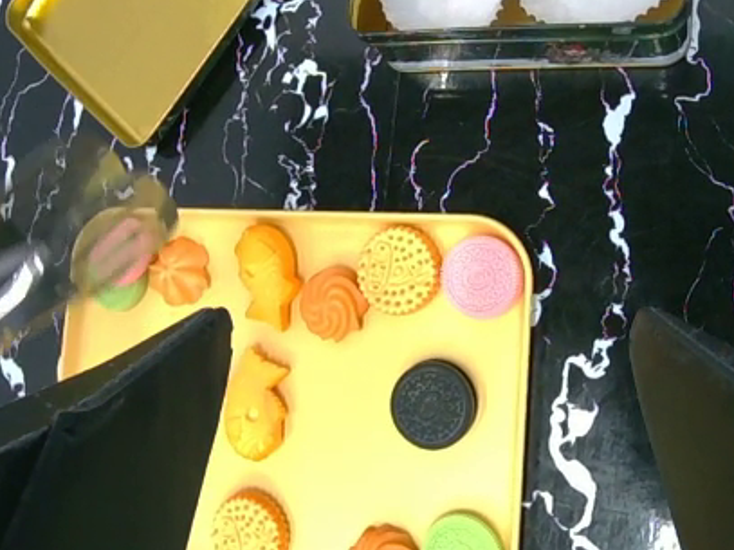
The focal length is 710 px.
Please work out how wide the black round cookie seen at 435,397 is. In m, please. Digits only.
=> 0.047
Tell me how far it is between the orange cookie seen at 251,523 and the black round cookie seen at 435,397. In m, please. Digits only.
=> 0.134
